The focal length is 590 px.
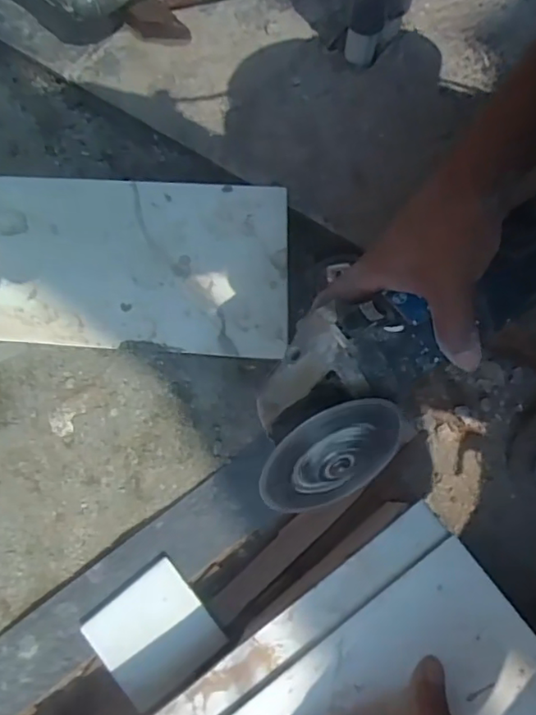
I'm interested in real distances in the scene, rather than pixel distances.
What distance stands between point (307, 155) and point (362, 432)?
0.354m

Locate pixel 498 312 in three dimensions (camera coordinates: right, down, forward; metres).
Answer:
(0.142, -0.028, 0.370)

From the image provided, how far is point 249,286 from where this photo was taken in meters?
0.559

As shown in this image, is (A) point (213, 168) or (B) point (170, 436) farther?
(A) point (213, 168)

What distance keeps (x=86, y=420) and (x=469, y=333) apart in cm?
34.6

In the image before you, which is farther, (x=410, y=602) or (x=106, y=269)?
(x=106, y=269)

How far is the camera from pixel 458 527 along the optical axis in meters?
0.525

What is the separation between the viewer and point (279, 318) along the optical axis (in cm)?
55.6

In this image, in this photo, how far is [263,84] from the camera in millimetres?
639

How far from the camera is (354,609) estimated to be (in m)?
0.427

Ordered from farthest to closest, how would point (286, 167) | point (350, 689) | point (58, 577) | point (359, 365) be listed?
point (286, 167)
point (58, 577)
point (350, 689)
point (359, 365)

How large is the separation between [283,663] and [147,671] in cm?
12.9

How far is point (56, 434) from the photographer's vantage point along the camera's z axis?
54.1cm

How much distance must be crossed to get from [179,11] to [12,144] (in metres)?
0.245

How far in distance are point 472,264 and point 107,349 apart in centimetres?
33.3

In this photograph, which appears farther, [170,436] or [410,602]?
[170,436]

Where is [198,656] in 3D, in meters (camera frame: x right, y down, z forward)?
(-0.057, 0.242, 0.481)

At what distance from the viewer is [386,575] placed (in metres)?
0.434

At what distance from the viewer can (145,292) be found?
549mm

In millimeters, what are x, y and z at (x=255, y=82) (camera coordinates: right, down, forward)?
(-13, -296, 639)

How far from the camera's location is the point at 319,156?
59.9 cm

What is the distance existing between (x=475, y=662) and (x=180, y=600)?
22.9cm

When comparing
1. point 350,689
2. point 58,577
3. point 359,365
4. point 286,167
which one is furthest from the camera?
point 286,167
